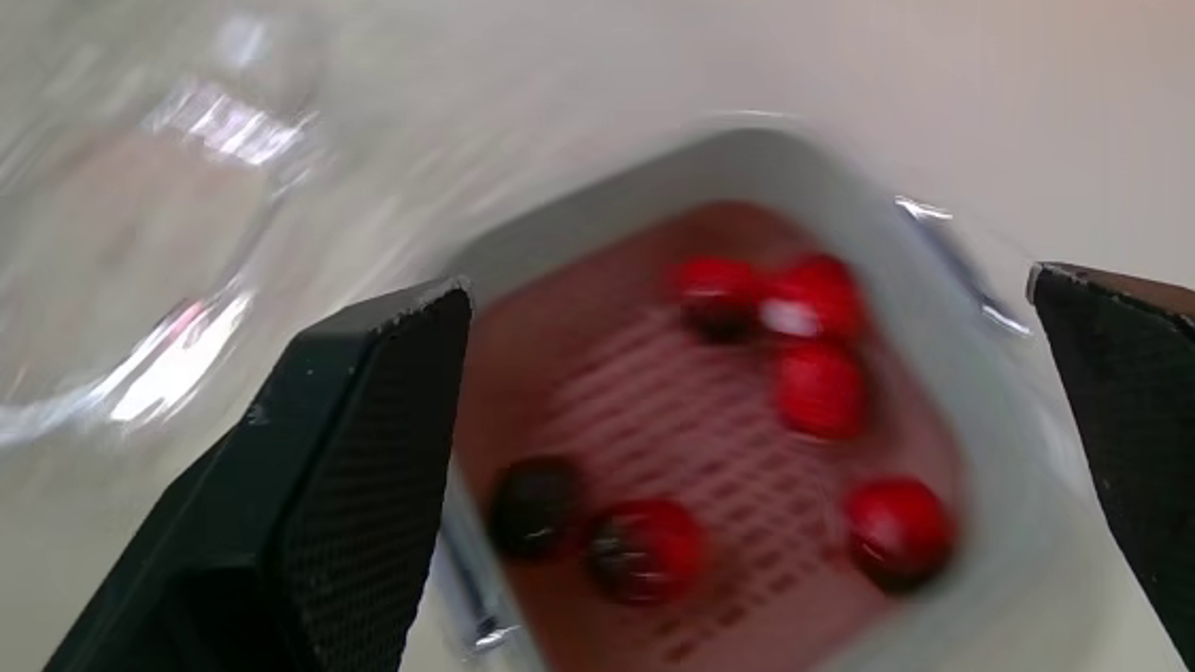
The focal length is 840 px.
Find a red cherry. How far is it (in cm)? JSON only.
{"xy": [900, 522], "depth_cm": 22.0}
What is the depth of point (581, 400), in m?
0.253
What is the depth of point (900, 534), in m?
0.219
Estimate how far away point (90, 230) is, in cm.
29.6
